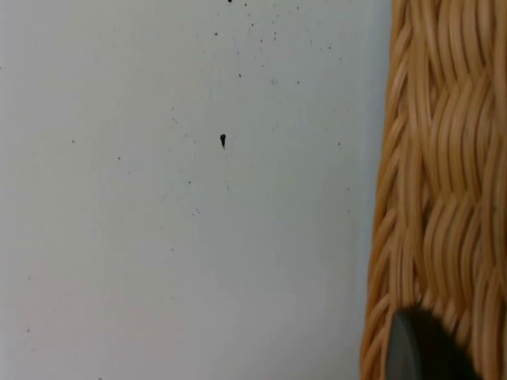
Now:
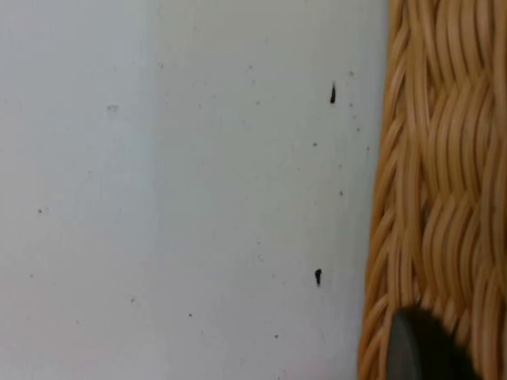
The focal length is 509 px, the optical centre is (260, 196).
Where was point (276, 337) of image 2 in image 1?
[192, 183]
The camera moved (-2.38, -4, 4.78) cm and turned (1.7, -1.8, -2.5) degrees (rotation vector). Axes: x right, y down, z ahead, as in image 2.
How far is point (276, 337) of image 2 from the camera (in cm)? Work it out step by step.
Match in image 1: (192, 183)
Lens distortion: small
Without the rotation = (192, 183) rotated by (-1.7, 1.8, 2.5) degrees = (209, 196)
Shift in y = 196 - 337 = -141 px
Pixels from centre = 196 - 196 = 0 px
Depth = (focal length * move down - pixels from centre * move ahead) / shift = (509 * (-4) - 0 * 4.78) / (-141) = (-2036 - 0) / (-141) = -2036 / (-141) = 14.4 cm
